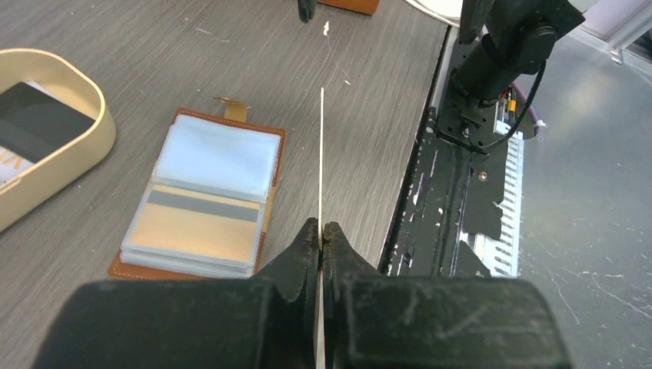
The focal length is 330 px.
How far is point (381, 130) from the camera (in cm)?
36.7
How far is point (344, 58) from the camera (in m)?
0.41
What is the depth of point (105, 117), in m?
0.25
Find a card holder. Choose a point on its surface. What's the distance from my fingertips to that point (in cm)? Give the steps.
Where the fingertips would meet: pixel (320, 226), depth ≈ 14.9 cm
Card holder: pixel (197, 228), depth ≈ 25.2 cm
Forward = object depth - fingertip depth = 25.2 - 14.9 = 10.3 cm
Right of the fingertips ≈ -9.5 cm
Down from the fingertips ≈ 1.4 cm
Total distance = sqrt(forward^2 + right^2 + down^2) = sqrt(10.3^2 + (-9.5)^2 + 1.4^2) = 14.1 cm
